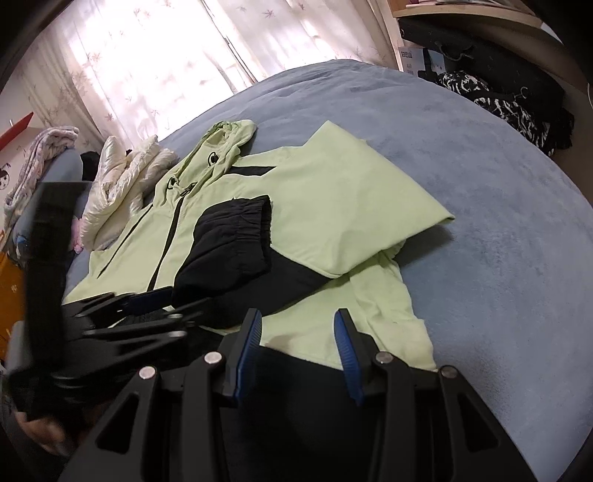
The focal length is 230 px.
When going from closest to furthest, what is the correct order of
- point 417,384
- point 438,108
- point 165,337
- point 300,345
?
point 417,384
point 165,337
point 300,345
point 438,108

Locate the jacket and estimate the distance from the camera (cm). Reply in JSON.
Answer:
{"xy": [333, 207], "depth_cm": 19.2}

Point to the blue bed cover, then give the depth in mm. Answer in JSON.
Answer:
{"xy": [481, 222], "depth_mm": 142}

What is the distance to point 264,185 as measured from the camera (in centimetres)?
28.5

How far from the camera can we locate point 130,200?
0.421 metres

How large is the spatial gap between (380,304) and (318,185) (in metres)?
0.137

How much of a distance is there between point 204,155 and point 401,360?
0.487 meters

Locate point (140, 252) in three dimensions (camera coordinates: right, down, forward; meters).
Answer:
(-0.273, -0.004, 0.327)

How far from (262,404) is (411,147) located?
30.2cm

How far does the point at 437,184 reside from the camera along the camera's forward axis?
0.186 m

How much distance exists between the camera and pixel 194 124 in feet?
2.841

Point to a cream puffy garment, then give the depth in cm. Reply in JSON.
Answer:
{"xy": [122, 174], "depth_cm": 42.3}

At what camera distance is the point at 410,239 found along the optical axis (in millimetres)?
162

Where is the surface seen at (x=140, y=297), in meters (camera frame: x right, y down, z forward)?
(-0.137, 0.037, 0.161)

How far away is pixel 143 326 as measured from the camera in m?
0.109

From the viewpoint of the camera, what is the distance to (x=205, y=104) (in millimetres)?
1051

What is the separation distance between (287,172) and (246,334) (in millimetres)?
221

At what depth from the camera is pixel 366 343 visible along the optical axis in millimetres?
89

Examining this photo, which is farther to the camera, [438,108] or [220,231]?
[438,108]

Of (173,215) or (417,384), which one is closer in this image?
(417,384)
